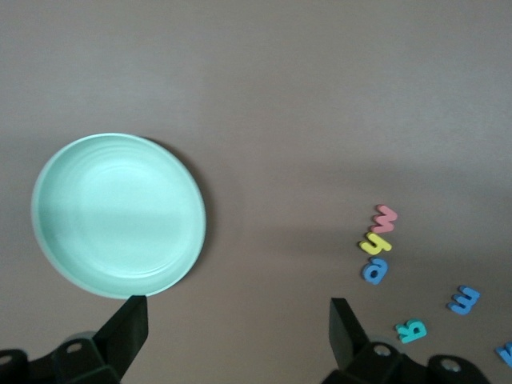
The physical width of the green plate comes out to 20.0 cm.
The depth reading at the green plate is 38.1 cm.
